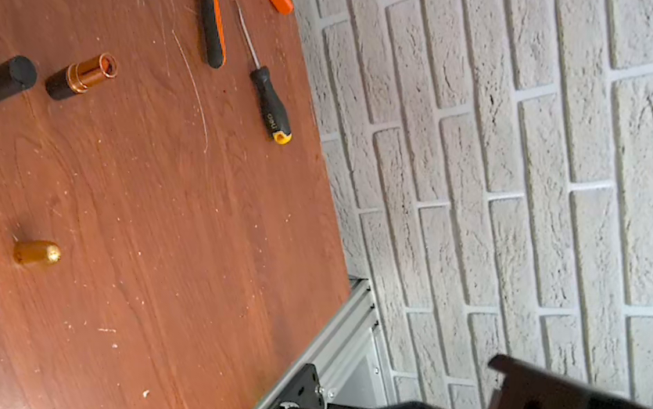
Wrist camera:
Relative to the camera, the surface at column 206, row 372 sits at a depth of 50.9 centimetres.
Looking through the camera, the surface at column 195, row 399 is about 49.1 centimetres away.
The surface at column 562, row 352 appears at a camera distance of 75.8 centimetres.
The distance from the camera to the surface at column 192, row 385 comes out to 49.0 centimetres.
From where the picture was taken, the surface at column 460, row 363 is about 82.9 centimetres away.
